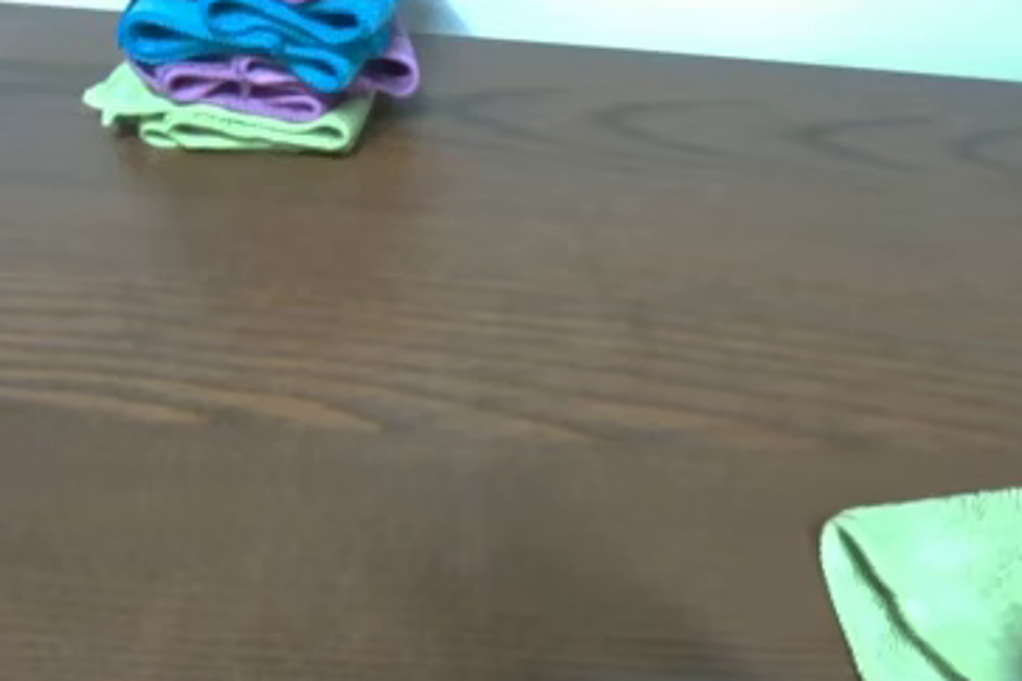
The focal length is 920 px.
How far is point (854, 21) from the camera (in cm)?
58.7
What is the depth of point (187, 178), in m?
0.43
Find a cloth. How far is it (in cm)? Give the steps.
Pixel: (204, 128)
Endpoints: (85, 99), (358, 133)
Apparent span = sqrt((358 - 85)^2 + (133 - 99)^2) = 275 px
Real span: about 13.7 cm
Distance from the camera = focal length * real span / apparent span = 920 * 13.7 / 275 = 45.8 cm
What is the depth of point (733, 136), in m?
0.51
